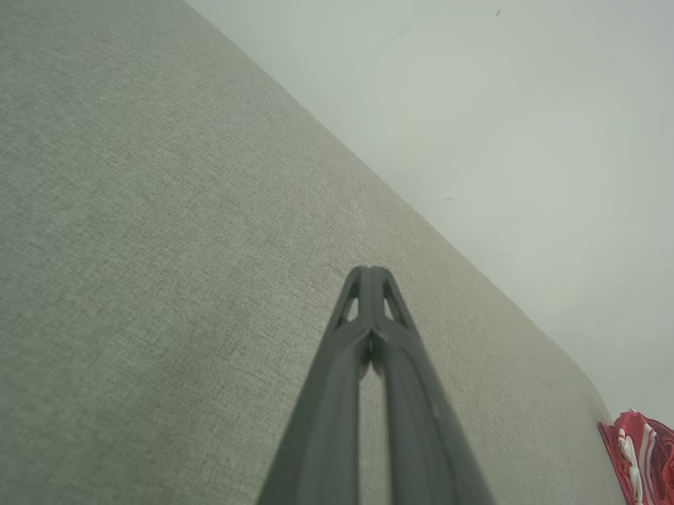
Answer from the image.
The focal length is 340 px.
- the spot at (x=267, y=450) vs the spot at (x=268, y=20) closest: spot at (x=267, y=450)
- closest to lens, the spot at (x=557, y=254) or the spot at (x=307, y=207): spot at (x=307, y=207)
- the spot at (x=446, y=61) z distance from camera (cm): 54.9
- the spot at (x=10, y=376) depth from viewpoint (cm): 12.0
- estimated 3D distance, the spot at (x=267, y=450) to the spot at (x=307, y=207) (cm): 18.3
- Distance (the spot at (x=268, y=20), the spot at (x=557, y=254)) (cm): 71.1
